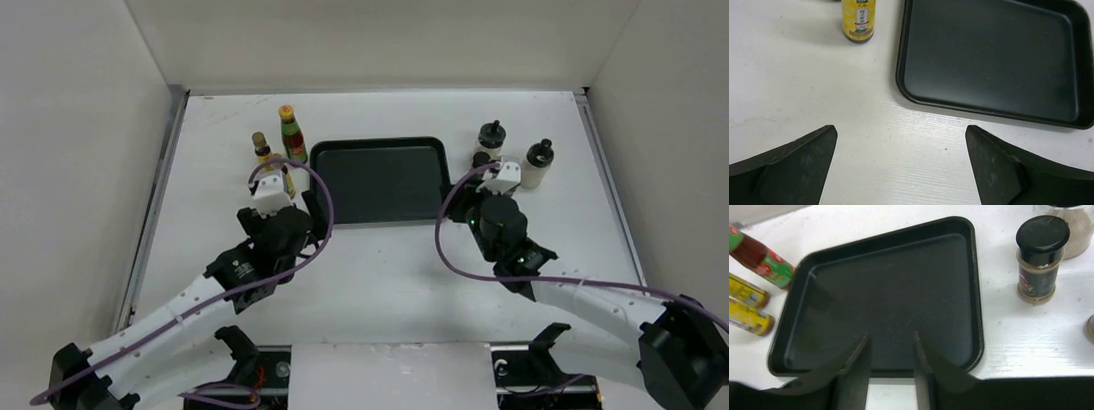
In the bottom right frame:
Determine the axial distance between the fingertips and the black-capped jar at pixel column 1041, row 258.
About 8.5 cm

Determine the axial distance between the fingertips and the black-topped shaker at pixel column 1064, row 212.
About 13.6 cm

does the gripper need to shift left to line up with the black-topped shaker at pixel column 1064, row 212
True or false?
False

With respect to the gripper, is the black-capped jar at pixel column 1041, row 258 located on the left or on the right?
Right

